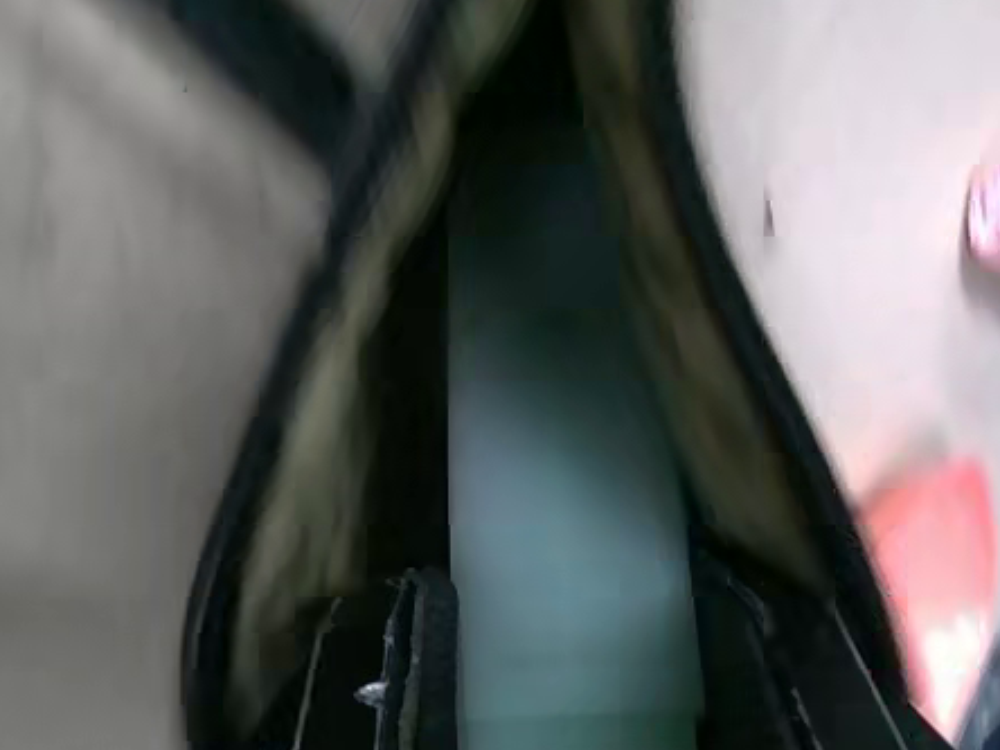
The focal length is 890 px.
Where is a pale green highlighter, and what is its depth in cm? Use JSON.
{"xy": [566, 600], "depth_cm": 8.9}
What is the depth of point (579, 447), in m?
0.094
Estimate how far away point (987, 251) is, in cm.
35.9
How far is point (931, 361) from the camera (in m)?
0.380
